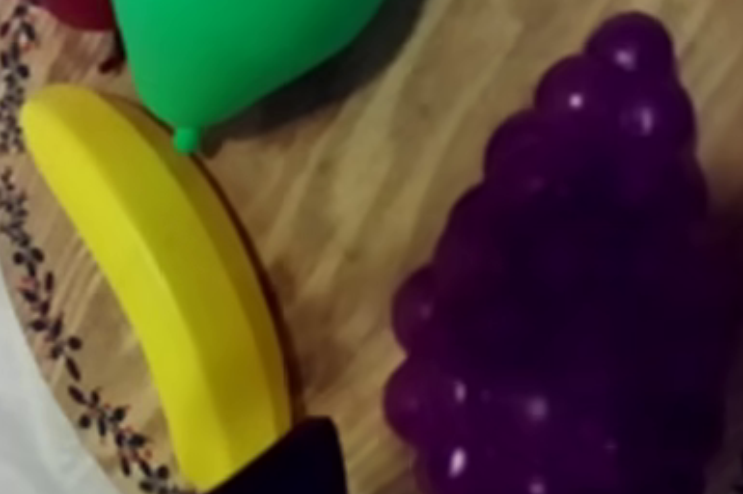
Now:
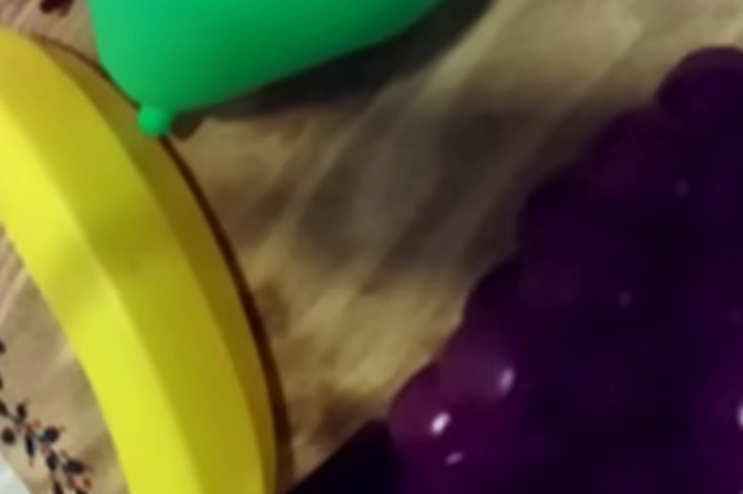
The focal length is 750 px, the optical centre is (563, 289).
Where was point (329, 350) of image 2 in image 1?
[326, 310]
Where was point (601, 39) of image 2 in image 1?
[494, 40]
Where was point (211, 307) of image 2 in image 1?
[229, 275]
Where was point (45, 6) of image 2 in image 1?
[103, 68]
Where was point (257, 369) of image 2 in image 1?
[270, 329]
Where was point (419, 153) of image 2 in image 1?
[376, 145]
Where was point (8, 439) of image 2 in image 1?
[85, 423]
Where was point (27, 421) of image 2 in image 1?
[100, 405]
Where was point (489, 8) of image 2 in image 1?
[414, 30]
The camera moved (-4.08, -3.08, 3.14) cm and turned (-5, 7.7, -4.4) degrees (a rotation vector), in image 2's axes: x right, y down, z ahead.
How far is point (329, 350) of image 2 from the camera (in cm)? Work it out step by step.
Same point in image 1: (326, 310)
Lens distortion: too large to triangulate
Depth ~ 16.0 cm
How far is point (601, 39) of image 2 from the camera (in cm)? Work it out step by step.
Same point in image 1: (494, 40)
Lens distortion: too large to triangulate
Depth ~ 13.2 cm
